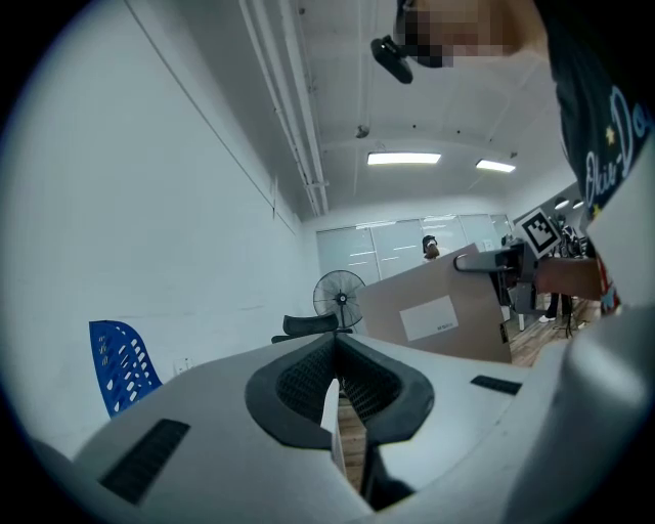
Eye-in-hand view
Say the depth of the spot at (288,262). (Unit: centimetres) approx. 201.8 centimetres
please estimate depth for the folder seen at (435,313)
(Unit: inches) approx. 8.6 inches
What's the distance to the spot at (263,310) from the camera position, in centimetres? approx. 121.0 centimetres
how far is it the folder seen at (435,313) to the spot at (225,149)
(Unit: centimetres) approx. 140.6 centimetres
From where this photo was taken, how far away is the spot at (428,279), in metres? approx. 0.237 metres
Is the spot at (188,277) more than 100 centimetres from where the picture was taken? no
